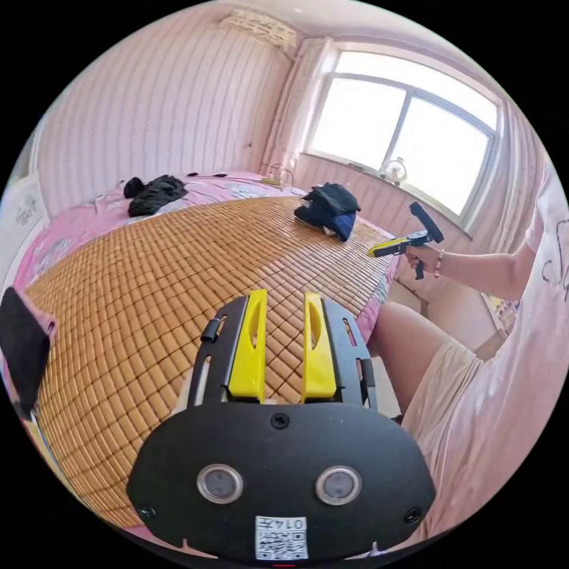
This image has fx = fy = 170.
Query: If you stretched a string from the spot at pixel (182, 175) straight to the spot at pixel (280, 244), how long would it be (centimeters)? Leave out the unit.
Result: 160
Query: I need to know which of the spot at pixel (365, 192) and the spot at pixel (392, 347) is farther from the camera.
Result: spot at pixel (365, 192)
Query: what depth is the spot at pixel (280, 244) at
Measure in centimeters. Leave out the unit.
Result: 62
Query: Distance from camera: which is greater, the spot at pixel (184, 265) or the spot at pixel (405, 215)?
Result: spot at pixel (405, 215)
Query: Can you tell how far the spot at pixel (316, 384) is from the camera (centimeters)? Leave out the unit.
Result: 6
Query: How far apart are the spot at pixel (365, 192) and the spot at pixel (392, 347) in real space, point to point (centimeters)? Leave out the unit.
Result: 182
